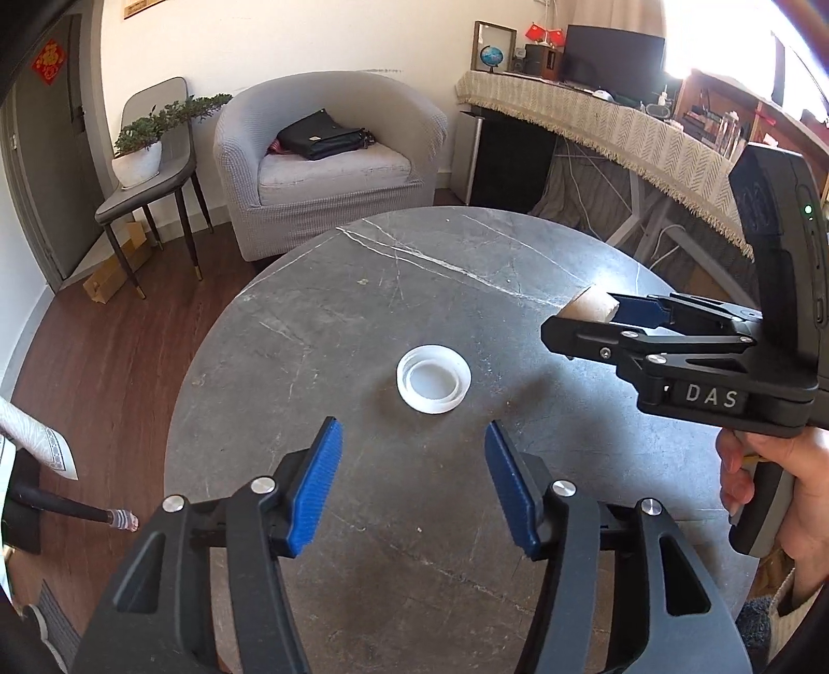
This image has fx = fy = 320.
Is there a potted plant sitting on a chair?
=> Yes, a green plant in a white pot is on the chair at the left.
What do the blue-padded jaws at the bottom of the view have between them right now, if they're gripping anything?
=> Nothing, they're open and empty.
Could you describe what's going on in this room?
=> A round grey marble-patterned table stands in a room with a dark reddish wood floor, with a white round lid-like object on it and gripper jaws reaching in from the near edge. On the right, a hand holds another black gripper device. Behind the table are a grey armchair with a black bag on it, a chair with a potted plant, and a desk with a monitor by a bright window.
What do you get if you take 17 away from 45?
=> 28
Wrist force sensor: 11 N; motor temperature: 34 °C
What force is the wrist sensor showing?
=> The wrist force sensor reads 11 N.
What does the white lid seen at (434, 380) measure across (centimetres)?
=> 4.1cm
